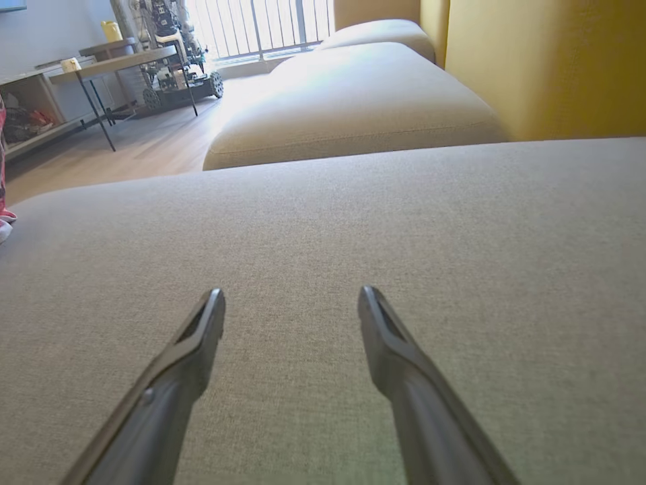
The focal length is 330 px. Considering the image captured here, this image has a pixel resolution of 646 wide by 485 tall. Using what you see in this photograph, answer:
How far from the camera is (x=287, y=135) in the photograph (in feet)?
2.074

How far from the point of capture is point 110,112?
8.626 feet

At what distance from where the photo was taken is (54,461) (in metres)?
0.142

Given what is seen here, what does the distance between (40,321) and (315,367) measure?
21.1 cm

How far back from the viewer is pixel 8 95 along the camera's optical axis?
201.7 centimetres

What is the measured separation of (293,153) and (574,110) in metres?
0.426

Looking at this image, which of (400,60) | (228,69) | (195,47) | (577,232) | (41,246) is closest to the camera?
(577,232)

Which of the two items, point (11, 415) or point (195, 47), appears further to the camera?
point (195, 47)

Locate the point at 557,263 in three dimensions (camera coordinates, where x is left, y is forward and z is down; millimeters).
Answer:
(-143, 216, 13)

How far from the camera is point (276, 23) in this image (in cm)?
361.6

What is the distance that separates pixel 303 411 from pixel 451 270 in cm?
12.9

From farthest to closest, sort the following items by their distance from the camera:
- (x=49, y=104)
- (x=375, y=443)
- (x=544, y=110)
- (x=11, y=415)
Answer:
(x=49, y=104) → (x=544, y=110) → (x=11, y=415) → (x=375, y=443)

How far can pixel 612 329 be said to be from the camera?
0.175 meters

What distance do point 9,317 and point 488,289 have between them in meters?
0.343

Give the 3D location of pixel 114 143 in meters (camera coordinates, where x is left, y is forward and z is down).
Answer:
(1.422, 2.168, -0.682)

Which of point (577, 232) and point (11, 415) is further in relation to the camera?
point (577, 232)

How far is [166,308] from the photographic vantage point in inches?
8.47

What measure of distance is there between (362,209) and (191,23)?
3.154 metres

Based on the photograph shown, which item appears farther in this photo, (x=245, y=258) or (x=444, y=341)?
(x=245, y=258)

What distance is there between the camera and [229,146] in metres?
0.650

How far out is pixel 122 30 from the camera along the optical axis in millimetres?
2901

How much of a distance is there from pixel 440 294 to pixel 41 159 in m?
2.824

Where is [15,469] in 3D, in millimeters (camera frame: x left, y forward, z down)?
(158, 140, 116)
